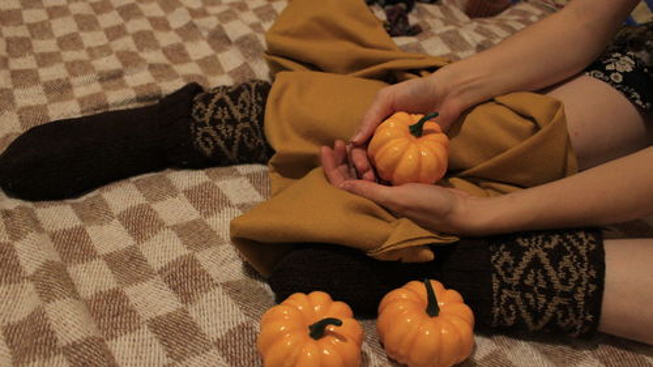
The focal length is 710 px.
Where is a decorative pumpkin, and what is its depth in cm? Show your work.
Pixel: (310, 333)
Opposite edges: (260, 332), (362, 333)
Apparent size = sqrt((362 - 260)^2 + (333 - 332)^2) = 102 px
True size ≈ 9.1 cm
Distance from the camera = focal length * true size / apparent size = 710 * 9.1 / 102 = 63.3 cm
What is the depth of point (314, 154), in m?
0.80
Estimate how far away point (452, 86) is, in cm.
83.0
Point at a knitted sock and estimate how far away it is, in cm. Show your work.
Pixel: (477, 274)
Opposite edges: (273, 272), (602, 285)
Apparent size = sqrt((602 - 273)^2 + (285 - 272)^2) = 329 px
True size ≈ 32.7 cm
Distance from the camera = focal length * true size / apparent size = 710 * 32.7 / 329 = 70.6 cm
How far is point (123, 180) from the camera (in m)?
0.84
